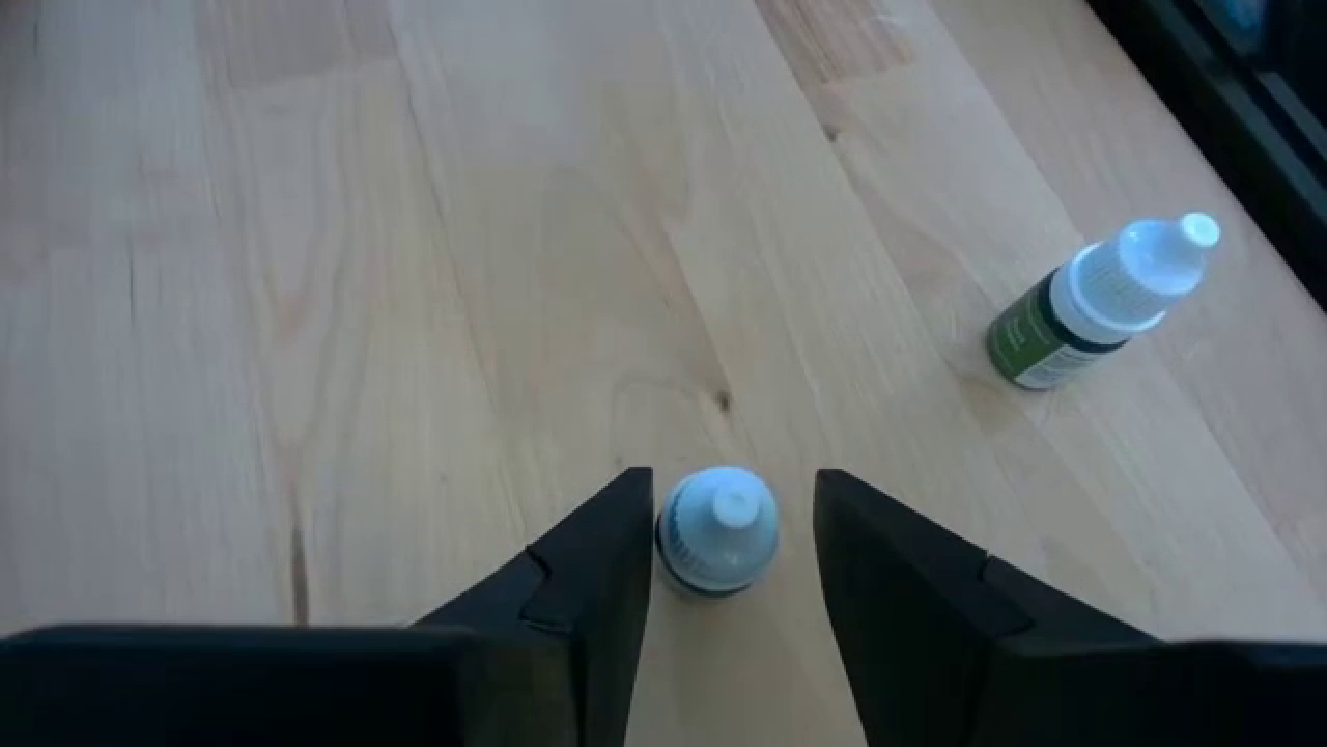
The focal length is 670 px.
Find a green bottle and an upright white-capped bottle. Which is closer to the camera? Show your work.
Green bottle: pixel (1097, 303), depth ≈ 11.6 cm
Upright white-capped bottle: pixel (720, 528), depth ≈ 8.8 cm
Comparison: 8.8 < 11.6
Closer to the camera: upright white-capped bottle
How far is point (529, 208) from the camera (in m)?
0.155
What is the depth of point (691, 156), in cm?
16.2
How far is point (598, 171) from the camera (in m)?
0.160
